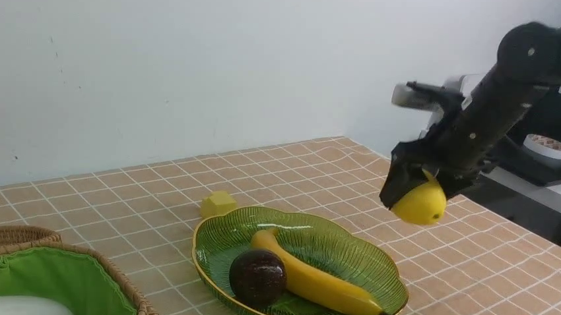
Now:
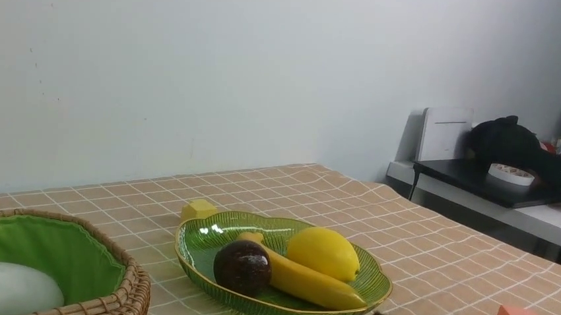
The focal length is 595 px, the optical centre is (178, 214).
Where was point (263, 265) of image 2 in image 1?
[277, 277]
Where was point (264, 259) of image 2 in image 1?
[279, 269]
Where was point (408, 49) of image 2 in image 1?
[446, 17]
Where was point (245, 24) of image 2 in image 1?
[273, 0]
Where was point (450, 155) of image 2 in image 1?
hidden
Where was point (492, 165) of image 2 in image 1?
[528, 136]
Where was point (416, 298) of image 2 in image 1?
[433, 301]
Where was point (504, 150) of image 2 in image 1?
[542, 121]
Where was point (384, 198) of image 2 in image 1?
hidden
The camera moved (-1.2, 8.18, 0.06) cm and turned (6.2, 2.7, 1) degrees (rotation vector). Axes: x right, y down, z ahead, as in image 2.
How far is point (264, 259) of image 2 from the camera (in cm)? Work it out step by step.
In image 1: (279, 269)
Lens distortion: small
Corrected for the turn = (279, 269) rotated by (-6.2, -2.7, -1) degrees = (253, 333)
Disparity in y = 333 − 259 = 74 px
Pixels from centre = 333 − 214 = 119 px
Depth = (focal length × move down − pixels from centre × move ahead) ÷ disparity = (595 × 8.18 − 119 × 0.06) ÷ 74 = (4867.1 − 7.14) ÷ 74 = 4859.96 ÷ 74 = 65.7 cm
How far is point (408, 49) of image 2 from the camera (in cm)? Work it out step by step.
In image 1: (446, 17)
Lens distortion: small
Corrected for the turn = (446, 17) rotated by (-6.2, -2.7, -1) degrees = (403, 85)
Disparity in y = 85 − 49 = 36 px
Pixels from centre = 85 − 214 = -129 px
Depth = (focal length × move down − pixels from centre × move ahead) ÷ disparity = (595 × 8.18 − (-129) × 0.06) ÷ 36 = (4867.1 − (-7.74)) ÷ 36 = 4874.84 ÷ 36 = 135.4 cm
